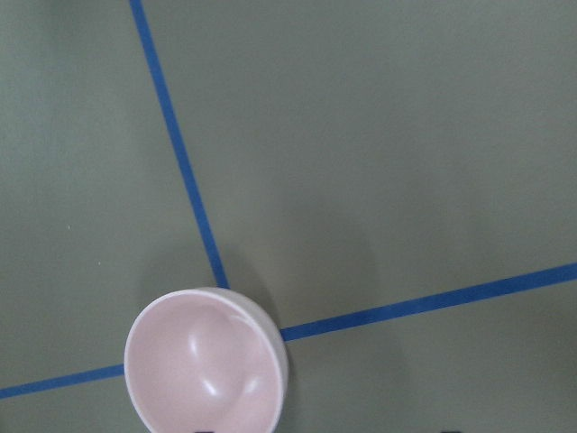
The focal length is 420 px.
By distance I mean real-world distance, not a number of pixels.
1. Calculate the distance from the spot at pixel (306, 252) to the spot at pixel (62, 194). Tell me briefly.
Around 21.9 centimetres.
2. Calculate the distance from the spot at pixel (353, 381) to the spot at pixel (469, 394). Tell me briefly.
Around 7.5 centimetres.
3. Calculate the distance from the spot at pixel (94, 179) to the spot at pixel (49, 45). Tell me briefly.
Around 11.8 centimetres.
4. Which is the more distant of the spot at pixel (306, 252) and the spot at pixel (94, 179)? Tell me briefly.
The spot at pixel (94, 179) is the more distant one.
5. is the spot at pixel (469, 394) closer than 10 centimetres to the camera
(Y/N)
N
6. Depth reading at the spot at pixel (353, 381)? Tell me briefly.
I'd say 29.3 centimetres.
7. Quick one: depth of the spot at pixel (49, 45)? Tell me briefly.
That's 34.6 centimetres.
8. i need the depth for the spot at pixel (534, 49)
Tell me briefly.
23.6 centimetres.
